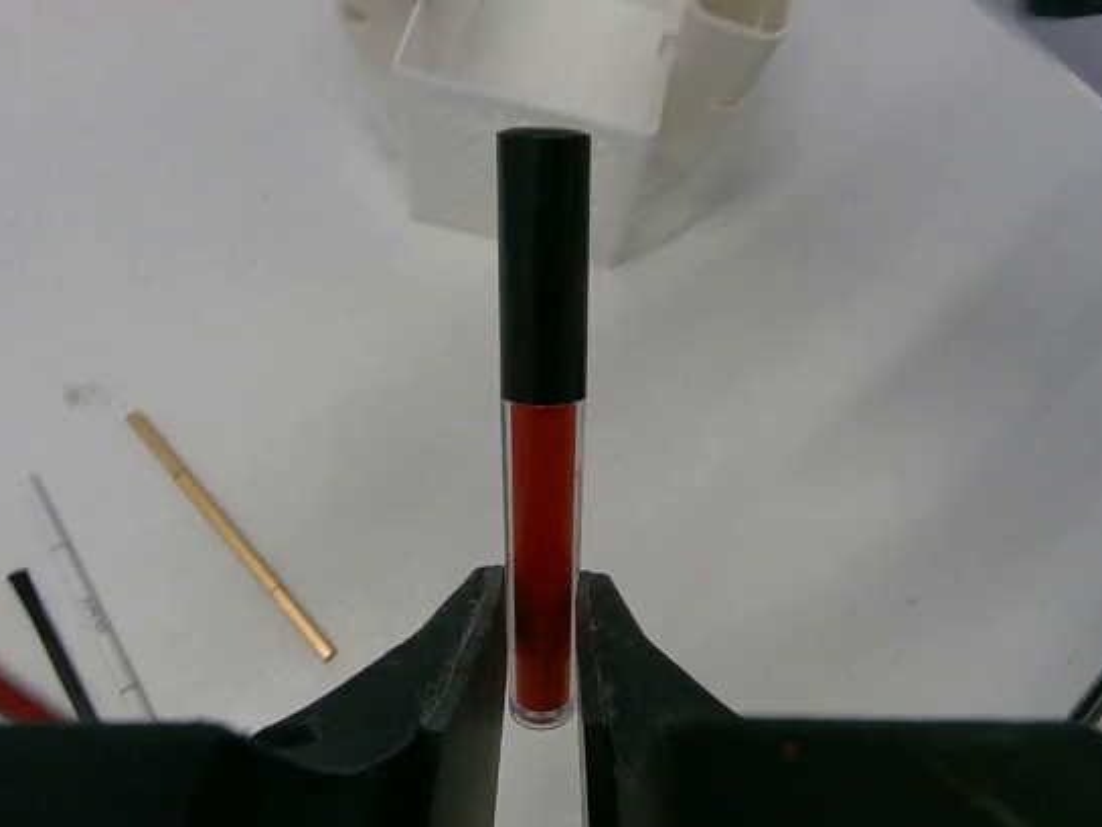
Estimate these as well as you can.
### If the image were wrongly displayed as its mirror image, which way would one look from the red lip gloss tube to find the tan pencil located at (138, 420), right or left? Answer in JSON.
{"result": "right"}

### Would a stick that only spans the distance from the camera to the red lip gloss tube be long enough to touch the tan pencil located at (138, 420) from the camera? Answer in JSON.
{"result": "no"}

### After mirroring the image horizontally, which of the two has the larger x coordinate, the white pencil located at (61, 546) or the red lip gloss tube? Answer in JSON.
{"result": "the white pencil"}

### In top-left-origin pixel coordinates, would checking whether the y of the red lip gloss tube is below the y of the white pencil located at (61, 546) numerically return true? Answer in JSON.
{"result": "yes"}

